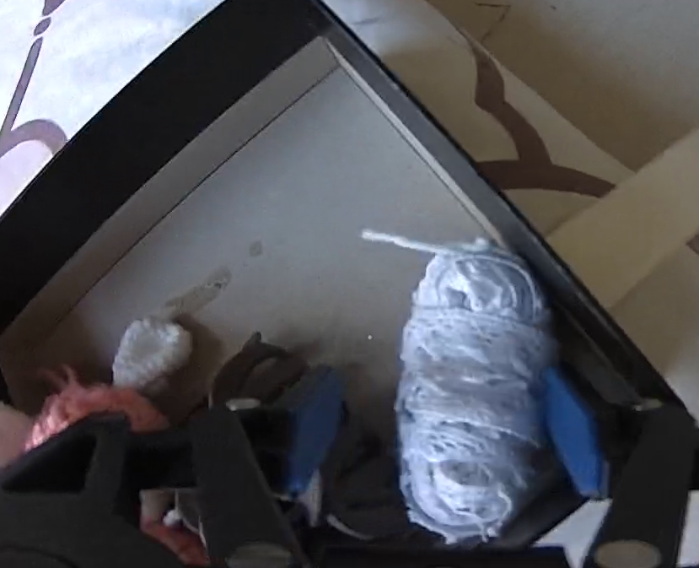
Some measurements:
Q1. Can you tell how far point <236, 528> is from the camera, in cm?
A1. 6.6 cm

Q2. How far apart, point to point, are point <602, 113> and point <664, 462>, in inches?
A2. 13.8 in

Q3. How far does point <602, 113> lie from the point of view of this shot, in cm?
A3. 37.2 cm

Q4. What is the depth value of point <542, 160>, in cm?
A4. 22.0 cm

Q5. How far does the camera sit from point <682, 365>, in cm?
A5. 18.5 cm

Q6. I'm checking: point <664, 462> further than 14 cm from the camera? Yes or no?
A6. no

